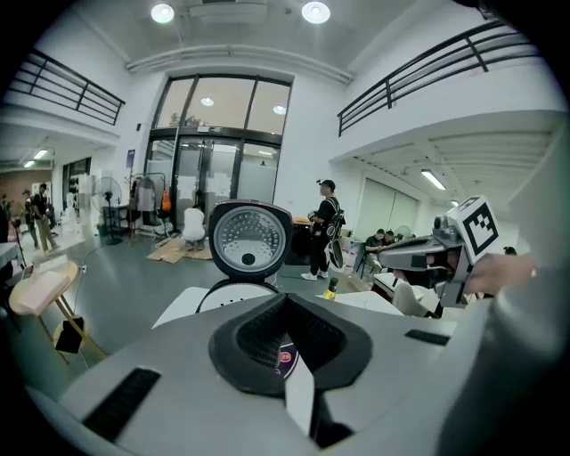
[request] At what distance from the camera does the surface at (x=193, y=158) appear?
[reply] 2.58 m
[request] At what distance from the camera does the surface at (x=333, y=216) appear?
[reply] 1.85 m
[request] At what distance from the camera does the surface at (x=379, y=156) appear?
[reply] 2.44 m
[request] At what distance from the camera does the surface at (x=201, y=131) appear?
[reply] 2.40 m
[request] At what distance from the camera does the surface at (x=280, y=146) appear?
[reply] 2.90 m
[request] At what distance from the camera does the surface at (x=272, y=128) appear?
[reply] 2.80 m
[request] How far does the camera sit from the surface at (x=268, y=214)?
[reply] 0.40 m
